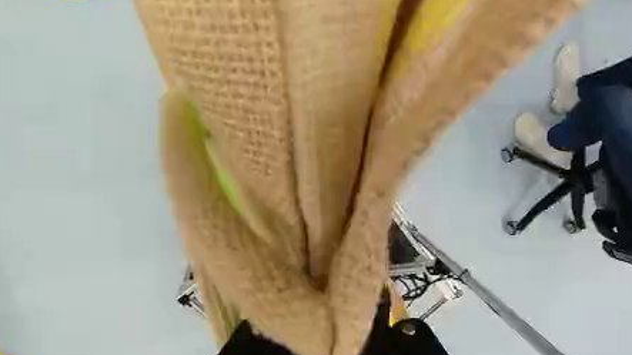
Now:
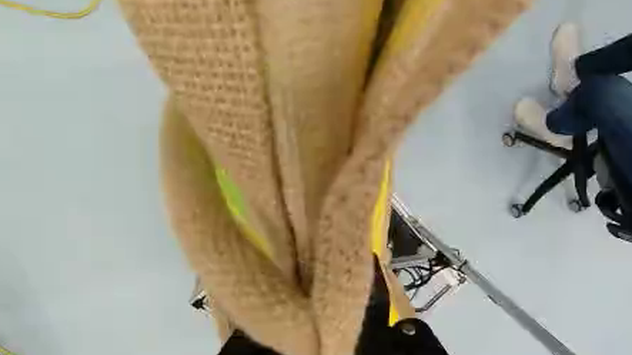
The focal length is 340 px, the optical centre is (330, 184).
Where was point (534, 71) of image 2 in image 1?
[535, 89]
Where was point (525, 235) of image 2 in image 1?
[522, 253]
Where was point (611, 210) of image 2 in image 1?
[607, 228]
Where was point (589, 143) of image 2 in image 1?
[588, 162]
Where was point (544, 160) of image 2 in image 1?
[541, 178]
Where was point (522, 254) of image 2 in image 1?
[516, 273]
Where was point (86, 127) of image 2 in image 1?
[80, 109]
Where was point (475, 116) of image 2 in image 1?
[475, 129]
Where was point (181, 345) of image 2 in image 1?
[159, 345]
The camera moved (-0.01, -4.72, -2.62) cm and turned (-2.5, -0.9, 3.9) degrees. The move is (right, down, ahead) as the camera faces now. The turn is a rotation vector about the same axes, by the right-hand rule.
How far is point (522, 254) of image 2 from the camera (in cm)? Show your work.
Same point in image 1: (516, 273)
Lens distortion: small
Corrected for the turn = (516, 273) rotated by (2.5, 0.9, -3.9) degrees = (526, 245)
Parallax in y = 245 - 254 = -9 px, too small to triangulate
Depth by eye ~ 166.5 cm
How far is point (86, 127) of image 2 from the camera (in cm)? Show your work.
Same point in image 1: (80, 109)
Lens distortion: small
Corrected for the turn = (80, 109) rotated by (2.5, 0.9, -3.9) degrees = (81, 111)
Parallax in y = 111 - 127 = -16 px
Pixels from centre = 111 - 184 = -73 px
Depth = (focal length * move down - pixels from centre * move ahead) / parallax = (340 * (-4.72) - (-73) * (-2.62)) / (-16) = (-1604.8 - 191.26) / (-16) = -1796.06 / (-16) = 112.3 cm
